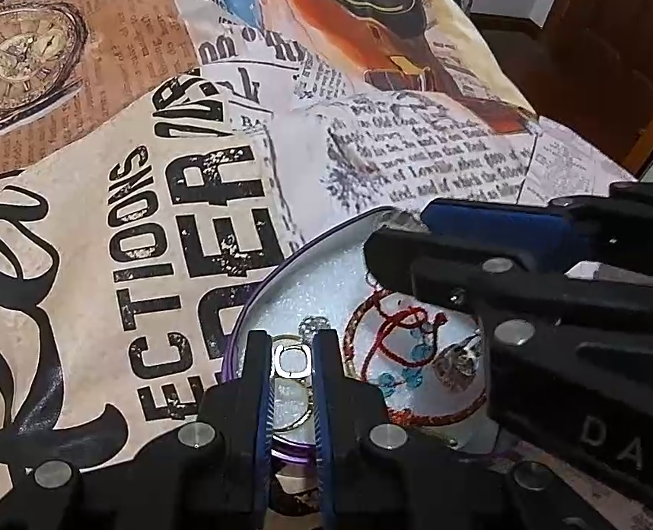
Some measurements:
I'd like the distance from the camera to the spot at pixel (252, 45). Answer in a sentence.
It's roughly 35 cm from the lens.
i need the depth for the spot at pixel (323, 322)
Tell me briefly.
Looks like 16 cm.
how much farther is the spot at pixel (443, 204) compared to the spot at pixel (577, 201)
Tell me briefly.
Around 2 cm, I think.
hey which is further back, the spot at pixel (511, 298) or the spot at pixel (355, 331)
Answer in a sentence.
The spot at pixel (355, 331), it's more distant.
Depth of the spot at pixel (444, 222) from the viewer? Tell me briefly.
Approximately 15 cm.
